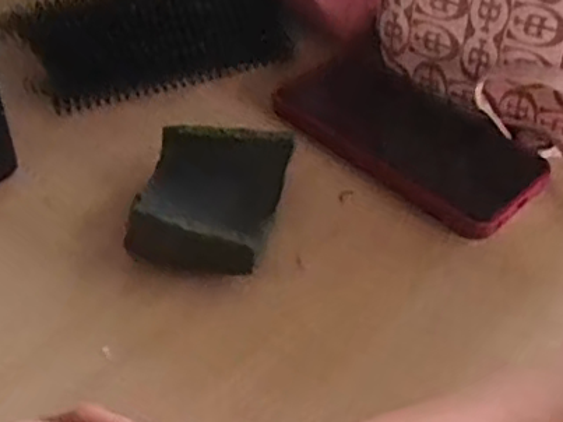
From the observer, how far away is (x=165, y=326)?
388 mm

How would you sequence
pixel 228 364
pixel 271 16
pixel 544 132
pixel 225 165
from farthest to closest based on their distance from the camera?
1. pixel 271 16
2. pixel 544 132
3. pixel 225 165
4. pixel 228 364

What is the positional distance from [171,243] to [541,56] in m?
0.240

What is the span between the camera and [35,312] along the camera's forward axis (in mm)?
387

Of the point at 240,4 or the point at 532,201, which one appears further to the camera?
the point at 240,4

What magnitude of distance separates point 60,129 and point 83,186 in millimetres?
51

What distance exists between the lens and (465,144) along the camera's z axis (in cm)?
48.7

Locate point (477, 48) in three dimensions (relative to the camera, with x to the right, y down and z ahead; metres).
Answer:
(0.118, -0.098, 0.473)

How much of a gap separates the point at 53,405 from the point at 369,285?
0.169m

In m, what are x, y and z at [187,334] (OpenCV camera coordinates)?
(-0.046, 0.061, 0.386)

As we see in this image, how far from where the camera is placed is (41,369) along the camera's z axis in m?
0.363

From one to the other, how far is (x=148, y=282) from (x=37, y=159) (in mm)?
114

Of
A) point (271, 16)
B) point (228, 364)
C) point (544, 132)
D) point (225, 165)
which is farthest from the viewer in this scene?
point (271, 16)

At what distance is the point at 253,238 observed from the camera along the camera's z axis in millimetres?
391

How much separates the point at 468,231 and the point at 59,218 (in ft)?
0.746

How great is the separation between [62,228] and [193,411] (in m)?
0.135

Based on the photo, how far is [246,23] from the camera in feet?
1.933

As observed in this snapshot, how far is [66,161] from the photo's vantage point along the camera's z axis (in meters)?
0.461

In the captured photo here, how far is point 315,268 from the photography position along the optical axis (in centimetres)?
41.6

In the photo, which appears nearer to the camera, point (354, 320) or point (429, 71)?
point (354, 320)

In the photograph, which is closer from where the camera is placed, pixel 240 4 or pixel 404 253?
pixel 404 253

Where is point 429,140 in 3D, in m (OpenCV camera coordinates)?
(0.095, -0.045, 0.500)

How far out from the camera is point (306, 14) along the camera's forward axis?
0.565 metres
